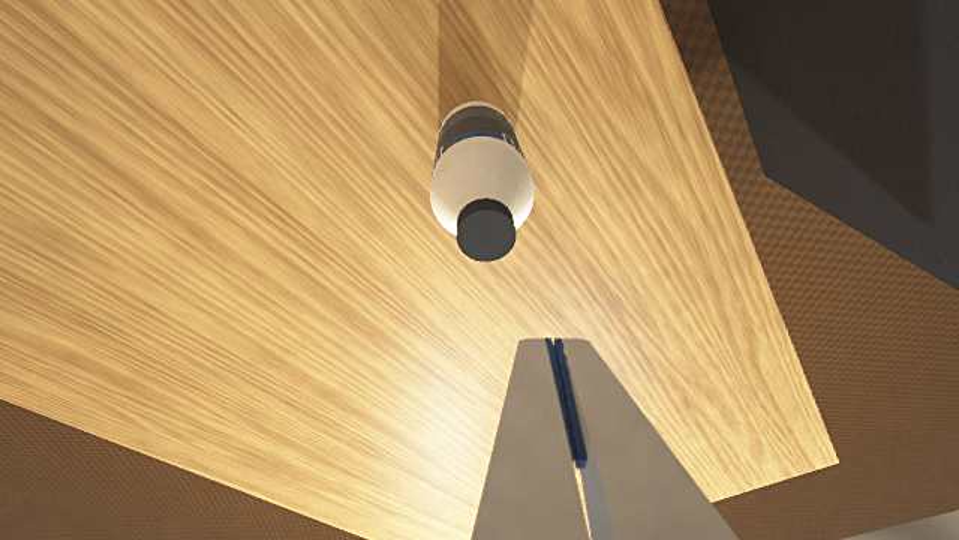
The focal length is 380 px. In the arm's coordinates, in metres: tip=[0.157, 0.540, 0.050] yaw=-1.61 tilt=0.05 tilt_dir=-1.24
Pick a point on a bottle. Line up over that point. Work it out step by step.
Bottle: pixel (480, 180)
Going straight down, the gripper lands at: (512, 189)
Offset right in the image: about -0.017 m
Offset up in the image: about 0.006 m
Image right, in the arm's axes = (cos(yaw), sin(yaw)) = (cos(-1.61), sin(-1.61)) = (-0.039, -0.999)
Image up, in the arm's axes = (-sin(yaw), cos(yaw)) = (0.999, -0.039)
Move = offset right * image right + offset up * image up = -0.017 * (-0.039, -0.999) + 0.006 * (0.999, -0.039) = (0.007, 0.017) m
Goal = tip + move = (0.157, 0.540) + (0.007, 0.017) = (0.164, 0.557) m
Length of the move = sqrt(0.007^2 + 0.017^2) = 0.018 m
Already lined up (within 0.02 m)? 0.018 < 0.02, so yes
